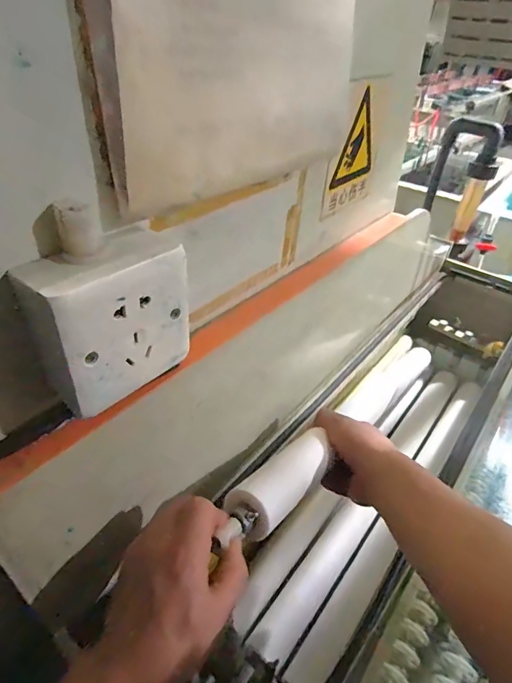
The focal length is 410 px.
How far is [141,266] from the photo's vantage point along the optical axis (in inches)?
8.77

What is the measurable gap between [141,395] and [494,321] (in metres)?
0.811

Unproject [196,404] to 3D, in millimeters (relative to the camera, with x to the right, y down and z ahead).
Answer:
(-51, 54, 350)

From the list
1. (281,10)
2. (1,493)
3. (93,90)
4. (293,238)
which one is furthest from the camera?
(293,238)

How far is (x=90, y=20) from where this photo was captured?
18.4 cm

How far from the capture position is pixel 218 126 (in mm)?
258

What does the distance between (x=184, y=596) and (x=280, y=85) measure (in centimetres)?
34.9

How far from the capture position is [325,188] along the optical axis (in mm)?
437

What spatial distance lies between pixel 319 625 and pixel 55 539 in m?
0.386

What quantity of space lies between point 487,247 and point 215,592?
2.223 m

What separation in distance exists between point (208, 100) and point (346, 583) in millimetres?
569

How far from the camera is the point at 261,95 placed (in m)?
0.274

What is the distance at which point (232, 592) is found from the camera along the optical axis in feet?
0.983

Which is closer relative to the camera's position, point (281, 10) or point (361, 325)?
point (281, 10)

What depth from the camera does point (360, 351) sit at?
2.232 feet

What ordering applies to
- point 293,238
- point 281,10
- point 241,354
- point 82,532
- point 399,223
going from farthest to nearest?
point 399,223, point 293,238, point 241,354, point 82,532, point 281,10

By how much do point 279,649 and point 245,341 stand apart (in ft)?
1.297

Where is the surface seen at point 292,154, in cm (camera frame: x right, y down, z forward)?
(2.9, -14.6, 32.2)

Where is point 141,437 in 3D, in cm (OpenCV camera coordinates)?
(-8.7, 7.3, 31.1)

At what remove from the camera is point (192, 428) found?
1.186 ft

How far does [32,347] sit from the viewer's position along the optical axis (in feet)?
0.777

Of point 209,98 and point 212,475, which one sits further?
point 212,475

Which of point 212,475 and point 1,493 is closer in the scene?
point 1,493
